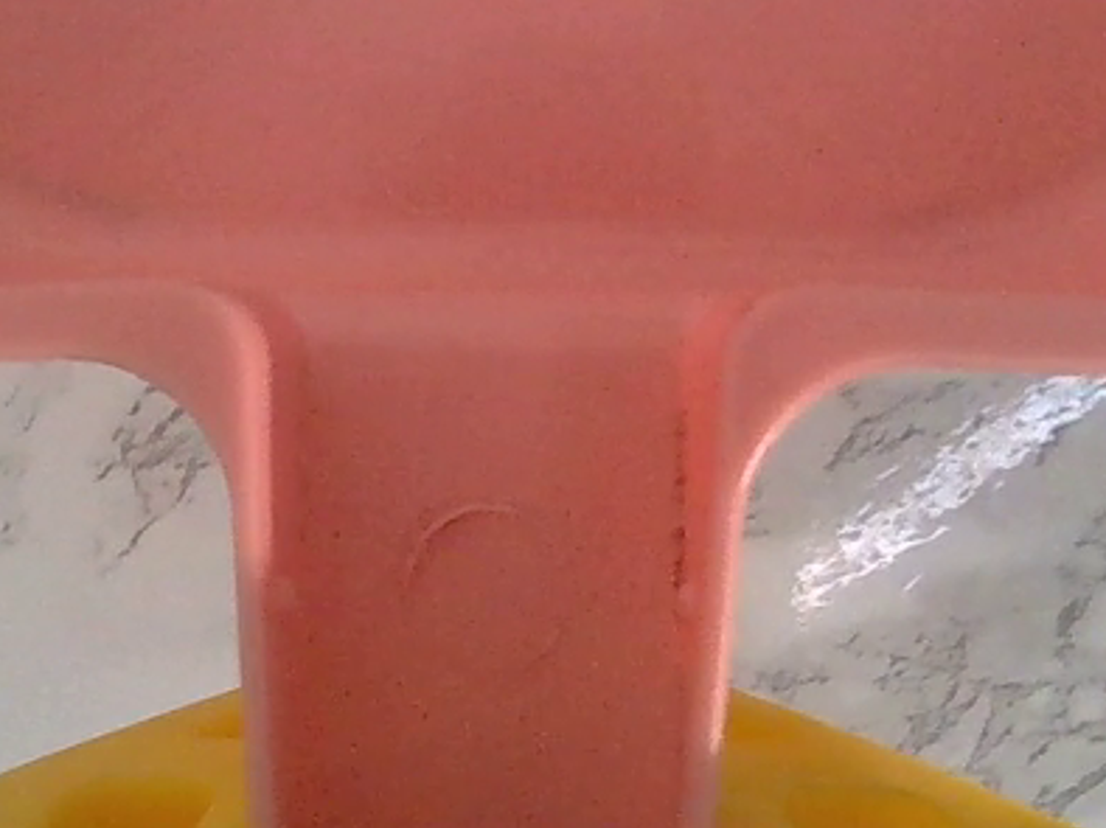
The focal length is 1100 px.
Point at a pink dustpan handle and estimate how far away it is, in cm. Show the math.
Location: (489, 618)
Endpoints: (245, 683), (720, 683)
Size in pixels = 720 - 245 = 475 px
Actual size ≈ 2.5 cm
Depth = focal length × actual size / size in pixels = 1100 × 2.5 / 475 = 5.8 cm
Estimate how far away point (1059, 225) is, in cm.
8.4
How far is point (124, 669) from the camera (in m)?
0.172
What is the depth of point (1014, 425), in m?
0.129
